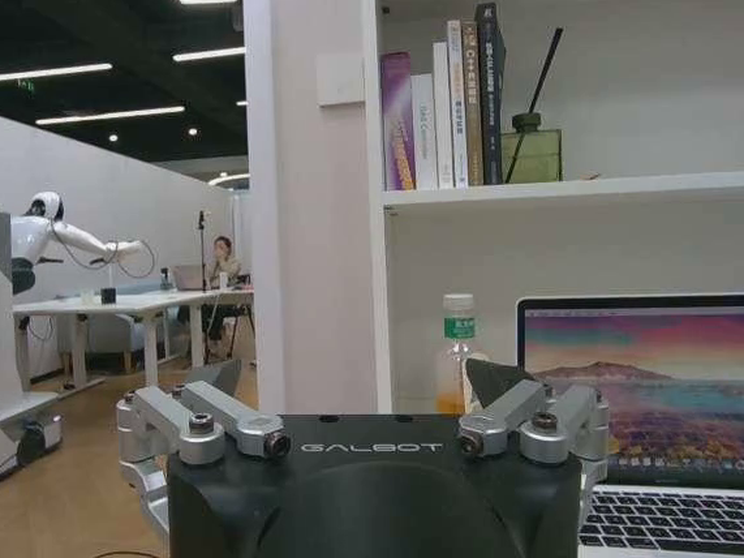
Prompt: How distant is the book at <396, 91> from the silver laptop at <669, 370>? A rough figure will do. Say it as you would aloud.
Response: Four hundred seventy-eight millimetres

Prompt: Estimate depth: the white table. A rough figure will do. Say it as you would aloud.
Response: Three thousand one hundred ninety-two millimetres

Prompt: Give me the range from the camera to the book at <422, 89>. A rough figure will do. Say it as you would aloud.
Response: Seven hundred twenty-five millimetres

